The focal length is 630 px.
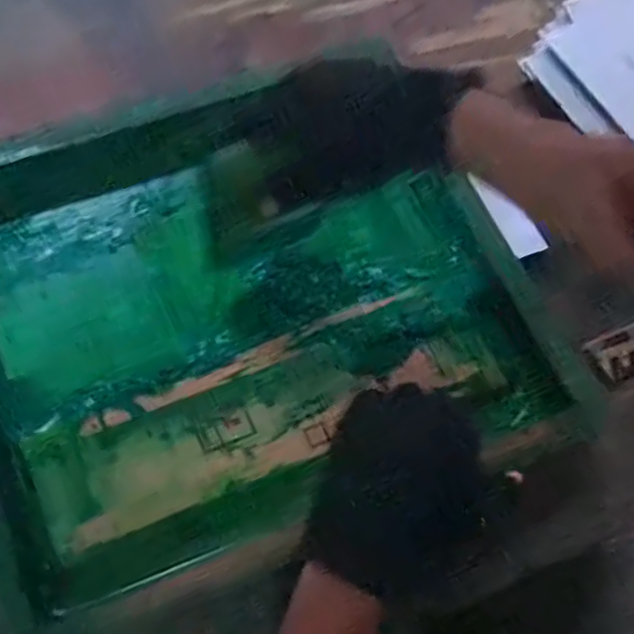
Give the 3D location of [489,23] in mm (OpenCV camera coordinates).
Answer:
(181, -309, 708)

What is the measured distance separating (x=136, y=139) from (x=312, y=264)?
18.4cm

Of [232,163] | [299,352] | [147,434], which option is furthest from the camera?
[232,163]

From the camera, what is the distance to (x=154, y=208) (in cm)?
52.8

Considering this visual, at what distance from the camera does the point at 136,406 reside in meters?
0.46

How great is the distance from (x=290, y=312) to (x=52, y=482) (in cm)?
22.2

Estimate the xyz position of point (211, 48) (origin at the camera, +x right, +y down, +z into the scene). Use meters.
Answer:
(-0.104, -0.261, 0.622)

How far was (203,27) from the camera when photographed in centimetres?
63.6

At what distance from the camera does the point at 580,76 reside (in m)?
0.61

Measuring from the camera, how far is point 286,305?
51.0 cm

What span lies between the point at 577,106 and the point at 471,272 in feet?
0.63

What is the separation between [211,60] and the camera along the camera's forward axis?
0.61 meters

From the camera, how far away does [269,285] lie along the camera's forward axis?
1.695ft

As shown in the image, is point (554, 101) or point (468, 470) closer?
point (468, 470)

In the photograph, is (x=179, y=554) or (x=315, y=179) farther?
(x=315, y=179)

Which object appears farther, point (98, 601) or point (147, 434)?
point (147, 434)

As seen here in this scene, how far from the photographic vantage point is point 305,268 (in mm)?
526

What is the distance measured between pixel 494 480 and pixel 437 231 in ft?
0.68

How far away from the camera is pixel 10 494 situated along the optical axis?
411 mm

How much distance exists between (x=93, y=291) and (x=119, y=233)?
57 millimetres

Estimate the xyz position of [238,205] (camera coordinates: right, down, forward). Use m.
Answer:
(-0.068, -0.095, 0.541)

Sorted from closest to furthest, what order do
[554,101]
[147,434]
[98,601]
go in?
[98,601]
[147,434]
[554,101]

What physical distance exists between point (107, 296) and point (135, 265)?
3.6 cm
